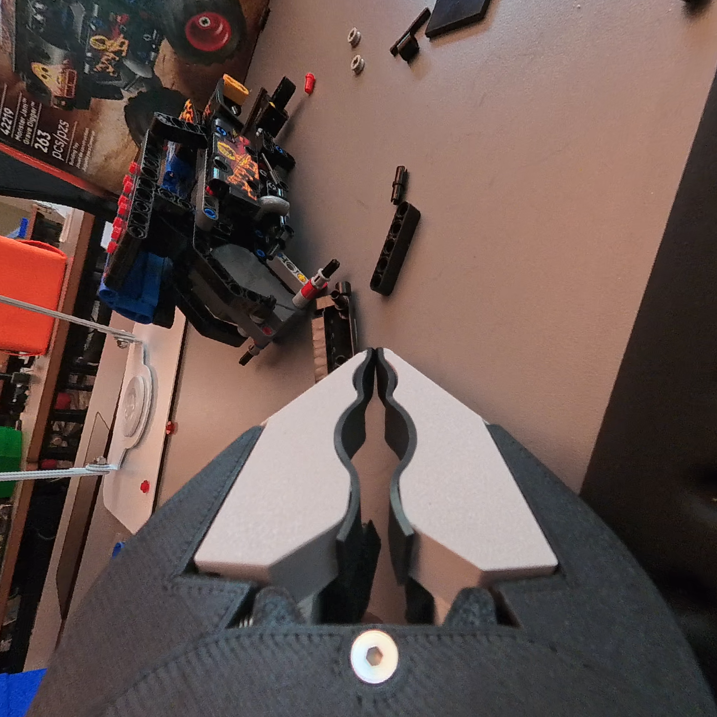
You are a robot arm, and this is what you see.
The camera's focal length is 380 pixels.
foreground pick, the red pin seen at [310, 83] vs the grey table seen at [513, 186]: grey table
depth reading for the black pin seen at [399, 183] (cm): 17.7
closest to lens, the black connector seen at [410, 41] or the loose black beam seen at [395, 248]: loose black beam
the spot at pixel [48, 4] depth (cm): 28.8
